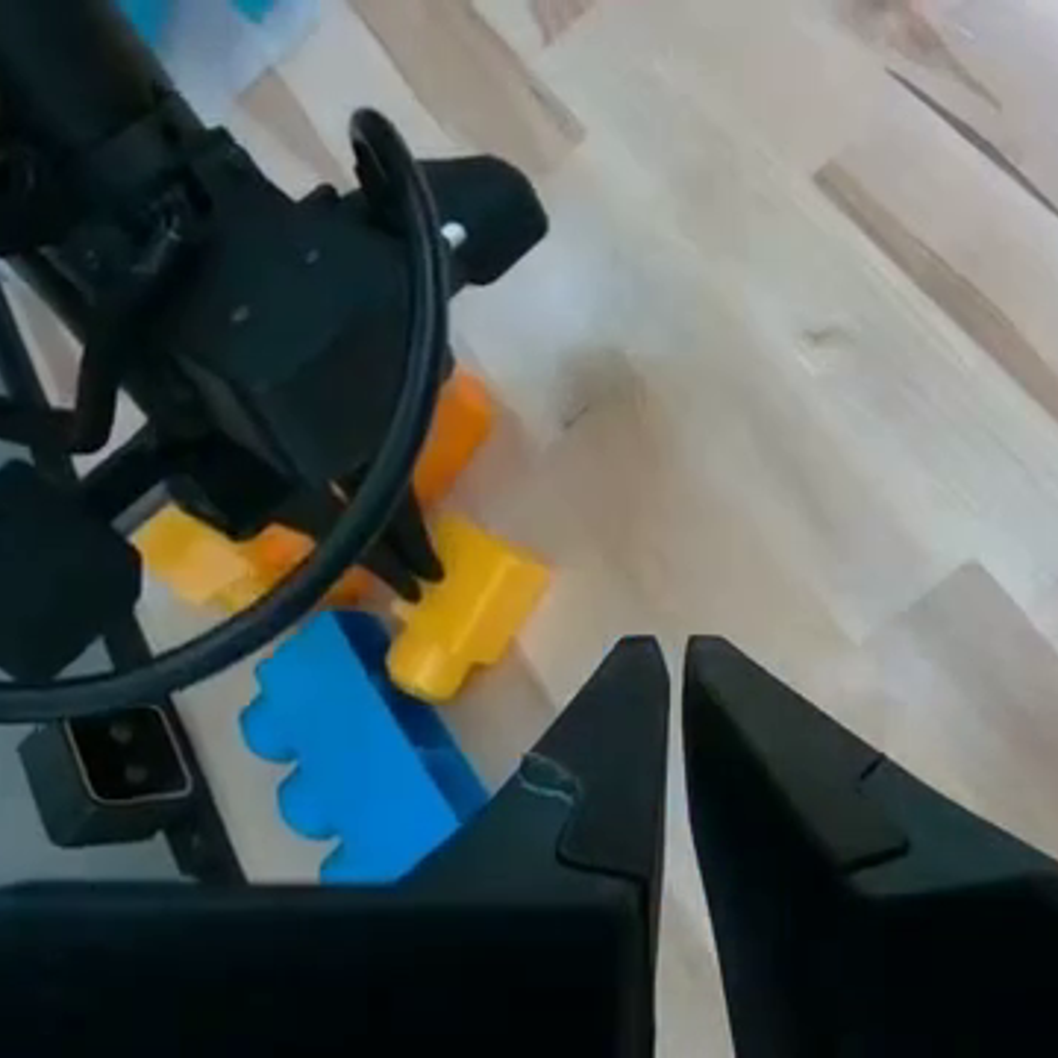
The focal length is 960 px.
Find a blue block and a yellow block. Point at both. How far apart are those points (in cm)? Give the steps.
Blue block: pixel (383, 789), depth ~ 30.9 cm
Yellow block: pixel (468, 615), depth ~ 31.2 cm
Offset in the image plane ~ 6.2 cm
Depth offset = 31.2 - 30.9 = 0.3 cm
Total distance = sqrt(offset in the image plane**2 + depth offset**2) = sqrt(6.2**2 + 0.3**2) = 6.2 cm
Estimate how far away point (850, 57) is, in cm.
33.3
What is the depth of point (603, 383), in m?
0.34
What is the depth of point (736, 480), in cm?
31.6
